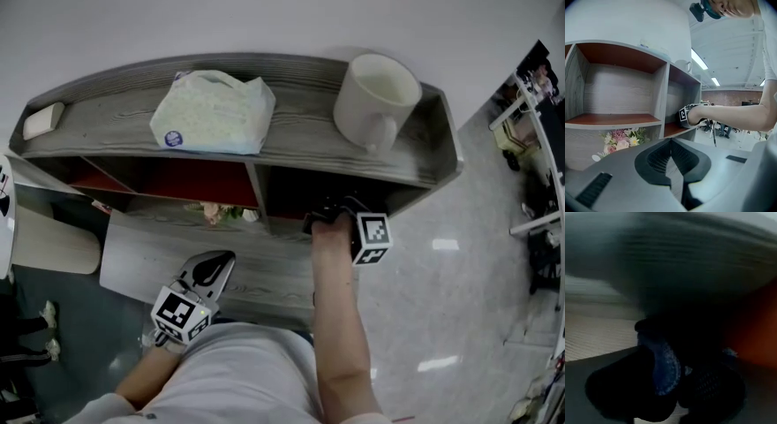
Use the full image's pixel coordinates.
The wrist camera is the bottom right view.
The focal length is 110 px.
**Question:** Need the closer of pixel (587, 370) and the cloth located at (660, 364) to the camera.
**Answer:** That would be pixel (587, 370).

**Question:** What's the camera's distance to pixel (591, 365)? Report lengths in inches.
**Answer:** 2.5 in.

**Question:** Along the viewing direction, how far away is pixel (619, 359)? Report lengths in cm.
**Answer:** Somewhere near 7.4 cm.

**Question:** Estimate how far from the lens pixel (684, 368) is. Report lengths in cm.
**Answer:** It's 9.5 cm away.

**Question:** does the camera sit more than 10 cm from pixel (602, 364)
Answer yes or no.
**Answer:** No.

